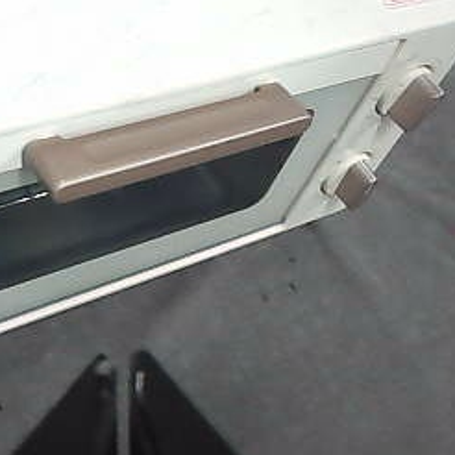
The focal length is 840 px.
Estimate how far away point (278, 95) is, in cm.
39.0
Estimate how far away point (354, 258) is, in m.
0.603
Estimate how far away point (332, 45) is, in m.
0.404
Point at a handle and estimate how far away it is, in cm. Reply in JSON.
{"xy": [87, 165], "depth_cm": 32.6}
